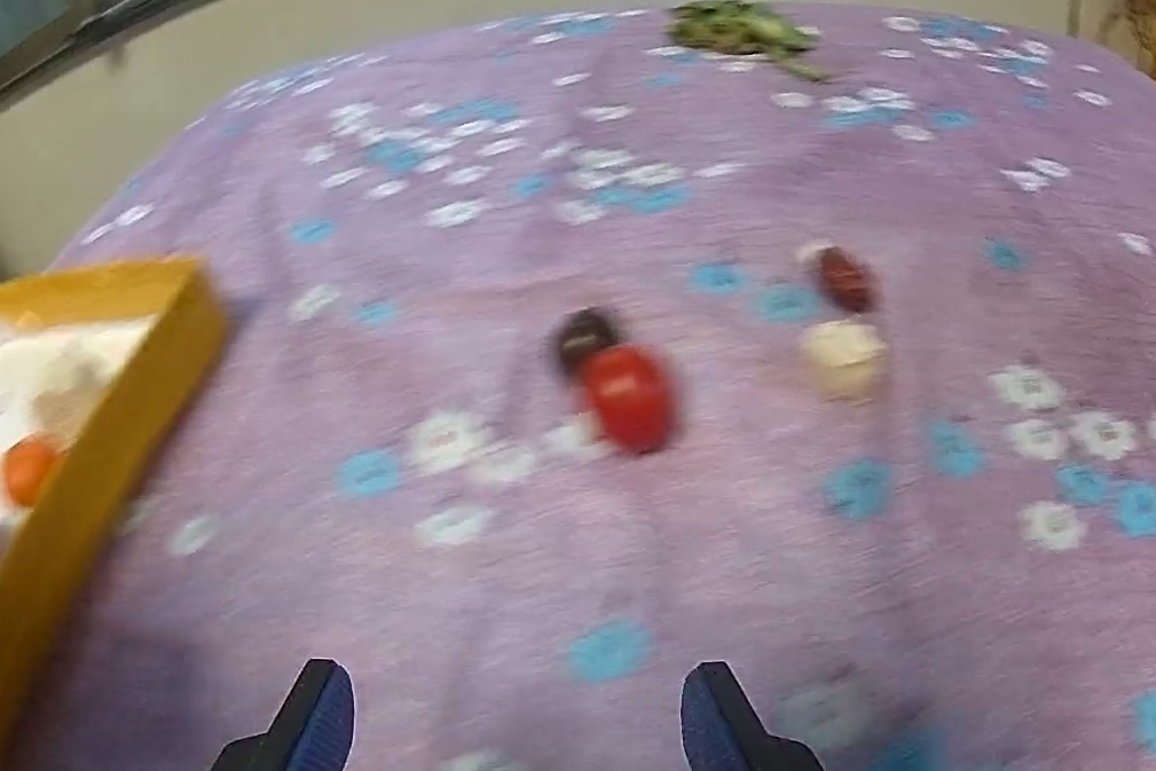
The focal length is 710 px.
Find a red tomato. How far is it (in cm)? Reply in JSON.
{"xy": [626, 382], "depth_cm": 20.2}
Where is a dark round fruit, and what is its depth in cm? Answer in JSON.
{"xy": [587, 329], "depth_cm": 22.4}
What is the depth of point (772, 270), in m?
0.256
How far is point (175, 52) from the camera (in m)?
1.123
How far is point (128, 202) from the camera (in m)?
0.471
